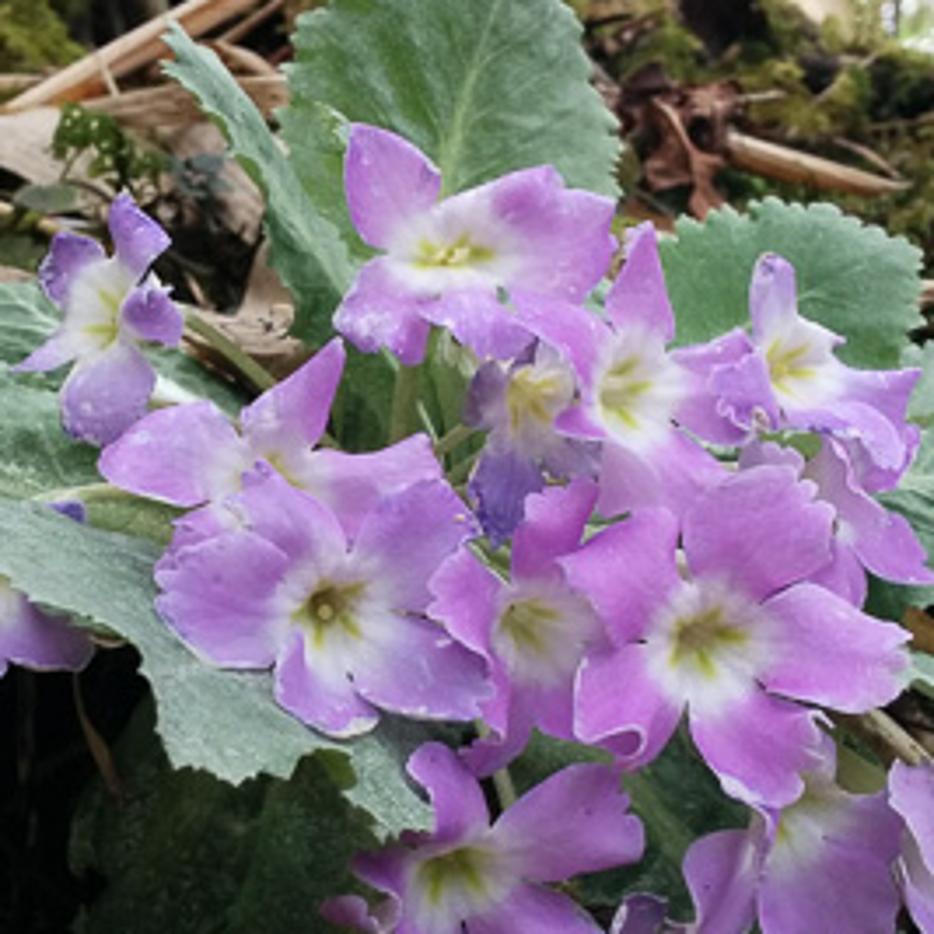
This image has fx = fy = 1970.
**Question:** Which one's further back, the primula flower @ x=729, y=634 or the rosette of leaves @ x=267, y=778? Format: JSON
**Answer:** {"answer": "rosette of leaves"}

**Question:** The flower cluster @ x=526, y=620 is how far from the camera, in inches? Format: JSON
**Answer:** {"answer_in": 7.3}

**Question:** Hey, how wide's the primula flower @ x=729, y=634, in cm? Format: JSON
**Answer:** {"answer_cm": 2.8}

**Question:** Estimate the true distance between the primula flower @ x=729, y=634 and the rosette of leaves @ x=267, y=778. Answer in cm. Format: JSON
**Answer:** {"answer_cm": 5.9}

